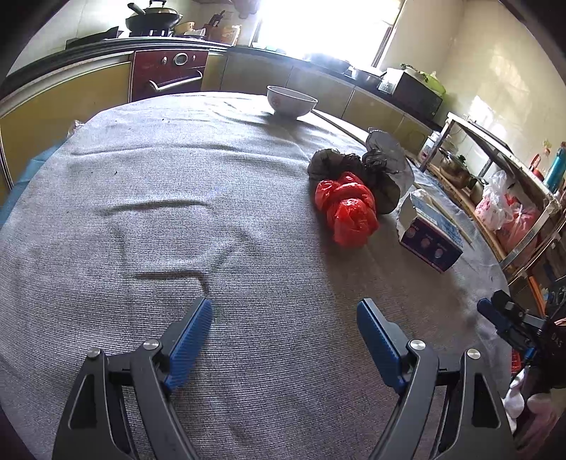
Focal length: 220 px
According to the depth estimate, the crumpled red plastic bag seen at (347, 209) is 162 mm from the camera.
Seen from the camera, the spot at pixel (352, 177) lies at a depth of 196 mm.
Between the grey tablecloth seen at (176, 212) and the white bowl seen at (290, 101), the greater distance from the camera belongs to the white bowl.
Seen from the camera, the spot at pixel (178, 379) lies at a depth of 63 mm.
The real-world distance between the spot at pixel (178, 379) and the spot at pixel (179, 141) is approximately 272 mm.
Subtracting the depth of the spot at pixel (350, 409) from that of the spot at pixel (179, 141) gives 139 mm.
